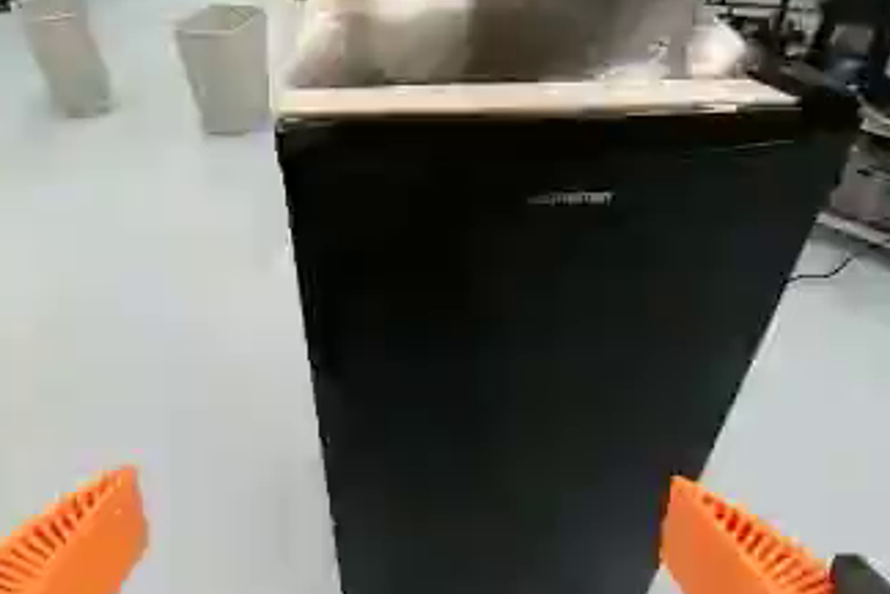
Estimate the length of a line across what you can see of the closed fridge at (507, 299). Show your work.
Actual size ≈ 45.9 cm
Endpoints: (302, 324), (796, 266)
Size in pixels = √((796 - 302)² + (324 - 266)²) = 497 px
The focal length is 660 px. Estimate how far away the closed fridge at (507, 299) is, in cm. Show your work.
Depth = focal length × actual size / size in pixels = 660 × 45.9 / 497 = 61.0 cm
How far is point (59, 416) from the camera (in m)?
1.30
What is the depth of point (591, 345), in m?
0.65
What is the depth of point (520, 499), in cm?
79.9
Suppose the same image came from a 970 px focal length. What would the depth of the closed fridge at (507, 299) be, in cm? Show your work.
Depth = focal length × actual size / size in pixels = 970 × 45.9 / 497 = 89.6 cm
